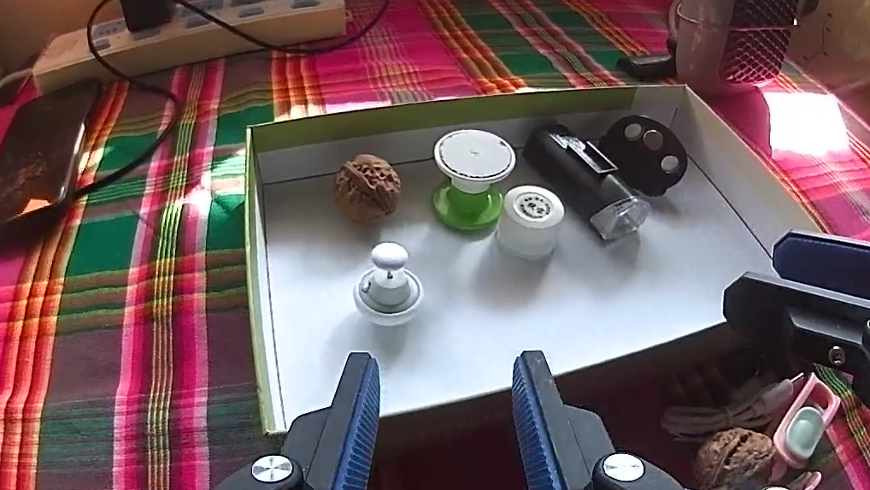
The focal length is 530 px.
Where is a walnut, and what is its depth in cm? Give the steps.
Pixel: (365, 182)
Opposite edges: (335, 204), (397, 173)
Apparent span = sqrt((397 - 335)**2 + (204 - 173)**2) = 69 px
Physical span ~ 2.9 cm
Depth = focal length * physical span / apparent span = 530 * 2.9 / 69 = 22.3 cm
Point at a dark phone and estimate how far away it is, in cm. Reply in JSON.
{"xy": [32, 174], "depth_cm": 23.1}
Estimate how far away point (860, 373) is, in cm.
9.0
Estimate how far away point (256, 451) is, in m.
0.158
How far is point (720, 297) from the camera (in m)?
0.213
